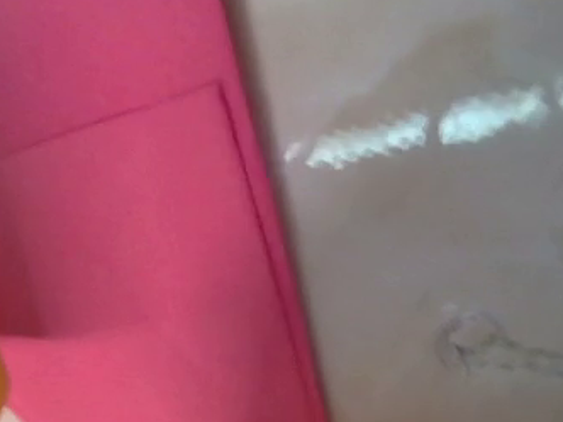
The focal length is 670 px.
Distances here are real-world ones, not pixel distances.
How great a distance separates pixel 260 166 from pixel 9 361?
59mm

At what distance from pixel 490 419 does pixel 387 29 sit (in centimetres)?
4.1

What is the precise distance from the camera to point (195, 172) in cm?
7.9

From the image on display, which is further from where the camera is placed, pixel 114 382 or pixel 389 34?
pixel 114 382

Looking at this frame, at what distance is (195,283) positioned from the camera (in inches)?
3.26

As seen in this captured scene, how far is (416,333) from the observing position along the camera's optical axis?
0.071 metres

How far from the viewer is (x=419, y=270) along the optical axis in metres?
0.070

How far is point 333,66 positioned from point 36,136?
4.4 cm

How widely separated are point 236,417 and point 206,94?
4.0cm

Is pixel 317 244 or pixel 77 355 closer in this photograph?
pixel 317 244

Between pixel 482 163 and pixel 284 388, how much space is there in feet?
0.115

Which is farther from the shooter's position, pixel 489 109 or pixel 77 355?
pixel 77 355

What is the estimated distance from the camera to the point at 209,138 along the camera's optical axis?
78 millimetres

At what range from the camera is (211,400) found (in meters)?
0.085

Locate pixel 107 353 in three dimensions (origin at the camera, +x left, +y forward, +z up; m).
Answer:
(0.025, 0.093, -0.020)

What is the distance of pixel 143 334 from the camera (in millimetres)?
89

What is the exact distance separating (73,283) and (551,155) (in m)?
0.064

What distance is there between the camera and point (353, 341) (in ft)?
0.246

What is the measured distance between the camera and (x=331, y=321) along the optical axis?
2.98 inches

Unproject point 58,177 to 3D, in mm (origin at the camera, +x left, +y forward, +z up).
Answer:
(30, 90, 5)

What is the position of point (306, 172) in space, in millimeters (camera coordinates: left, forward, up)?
(-3, 74, 4)
